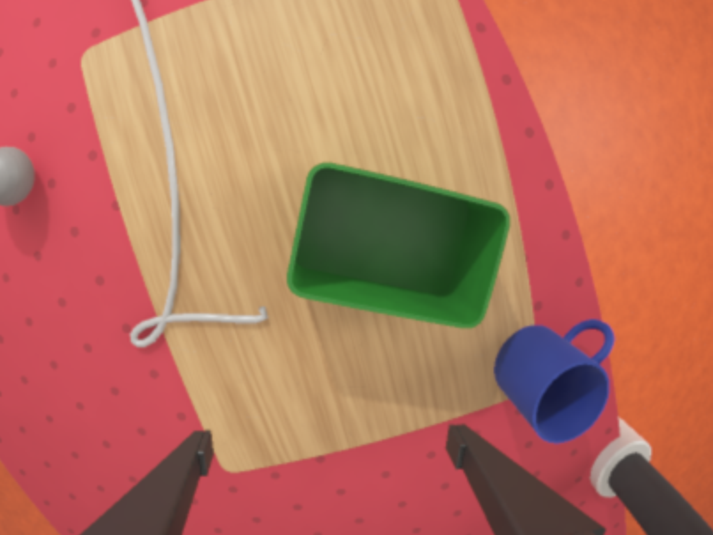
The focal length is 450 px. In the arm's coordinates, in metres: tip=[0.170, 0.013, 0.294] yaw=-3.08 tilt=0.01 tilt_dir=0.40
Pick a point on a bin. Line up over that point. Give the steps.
Bin: at (397, 247)
Going straight down, the gripper lands at: (318, 287)
Offset right in the picture ≈ 0.069 m
Offset up in the picture ≈ 0.036 m
Picture right, in the arm's axes = (cos(yaw), sin(yaw)) = (cos(-3.08), sin(-3.08)) = (-0.998, -0.062)
Picture up, in the arm's axes = (-sin(yaw), cos(yaw)) = (0.062, -0.998)
Move = offset right · picture right + offset up · picture up = 0.069 · (-0.998, -0.062) + 0.036 · (0.062, -0.998) = (-0.067, -0.040) m
Target = tip + move = (0.170, 0.013) + (-0.067, -0.040) = (0.103, -0.027) m
Distance to move = √((-0.067)² + (-0.040)²) = 0.078 m
Lined up to begin with (within 0.02 m)? 0.078 ≥ 0.02, so no
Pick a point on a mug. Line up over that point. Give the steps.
Mug: at (568, 394)
Going straight down, the gripper lands at: (318, 287)
Offset right in the picture ≈ 0.248 m
Offset up in the picture ≈ -0.104 m
Picture right, in the arm's axes = (cos(yaw), sin(yaw)) = (cos(-3.08), sin(-3.08)) = (-0.998, -0.062)
Picture up, in the arm's axes = (-sin(yaw), cos(yaw)) = (0.062, -0.998)
Move = offset right · picture right + offset up · picture up = 0.248 · (-0.998, -0.062) + (-0.104) · (0.062, -0.998) = (-0.254, 0.088) m
Target = tip + move = (0.170, 0.013) + (-0.254, 0.088) = (-0.084, 0.101) m
Distance to move = √((-0.254)² + 0.088²) = 0.269 m
Lined up to begin with (within 0.02 m)? 0.269 ≥ 0.02, so no
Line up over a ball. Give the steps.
Ball: at (6, 176)
Going straight down, the gripper lands at: (318, 287)
Offset right in the picture ≈ -0.275 m
Offset up in the picture ≈ 0.112 m
Picture right, in the arm's axes = (cos(yaw), sin(yaw)) = (cos(-3.08), sin(-3.08)) = (-0.998, -0.062)
Picture up, in the arm's axes = (-sin(yaw), cos(yaw)) = (0.062, -0.998)
Move = offset right · picture right + offset up · picture up = -0.275 · (-0.998, -0.062) + 0.112 · (0.062, -0.998) = (0.281, -0.095) m
Target = tip + move = (0.170, 0.013) + (0.281, -0.095) = (0.451, -0.082) m
Distance to move = √(0.281² + (-0.095)²) = 0.297 m
Lined up to begin with (within 0.02 m)? 0.297 ≥ 0.02, so no
